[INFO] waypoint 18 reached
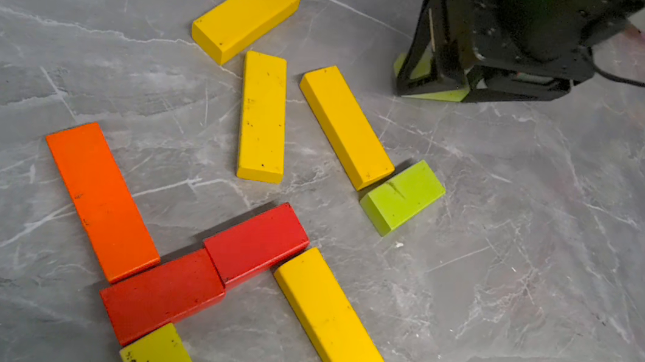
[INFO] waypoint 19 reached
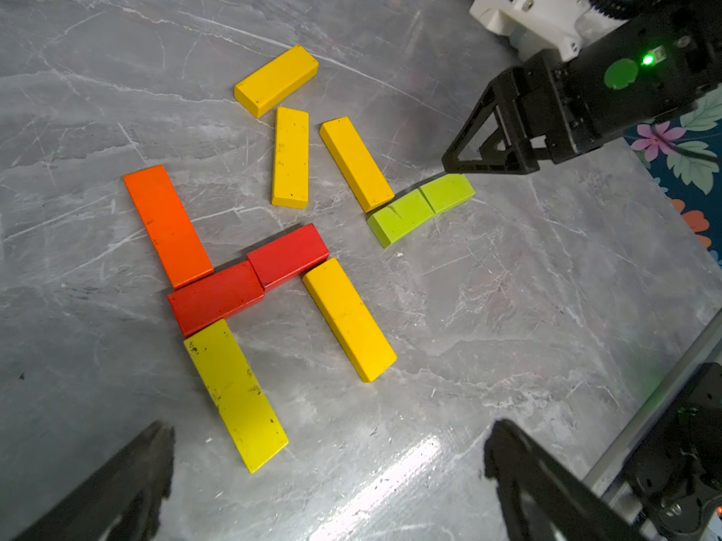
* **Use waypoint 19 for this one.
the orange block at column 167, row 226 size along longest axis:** 90 mm
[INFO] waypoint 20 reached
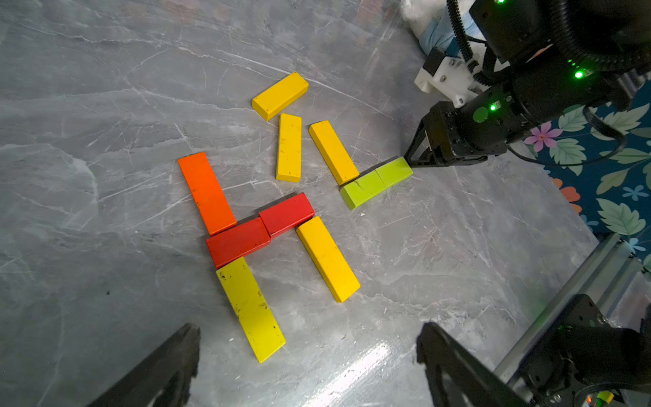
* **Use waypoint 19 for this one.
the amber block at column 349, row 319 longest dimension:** 91 mm
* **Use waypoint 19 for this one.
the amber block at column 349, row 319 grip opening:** 32 mm
